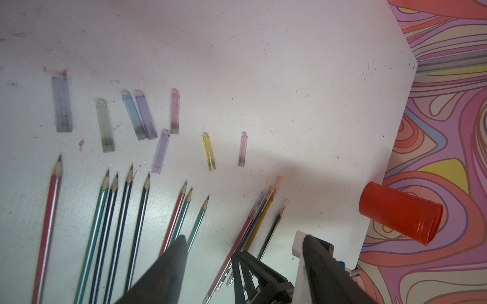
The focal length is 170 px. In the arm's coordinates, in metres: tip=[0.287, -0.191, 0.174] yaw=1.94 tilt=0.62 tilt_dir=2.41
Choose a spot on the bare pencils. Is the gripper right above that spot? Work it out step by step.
Bare pencils: pixel (105, 223)
Where the gripper would land: (179, 168)
Error right in the image ≈ -0.084 m
Error up in the image ≈ -0.046 m
Image right, in the arm's axes = (cos(yaw), sin(yaw)) = (cos(1.94), sin(1.94)) = (-0.361, 0.933)
Image up, in the arm's axes = (-sin(yaw), cos(yaw)) = (-0.933, -0.361)
Move = error right × image right + error up × image up = -0.084 × (-0.361, 0.933) + (-0.046) × (-0.933, -0.361) = (0.073, -0.062) m
New position = tip + move = (0.287, -0.191) + (0.073, -0.062) = (0.360, -0.253) m
Distance to move = √(0.073² + (-0.062)²) = 0.096 m
Lined up (within 0.02 m)? 0.096 ≥ 0.02, so no
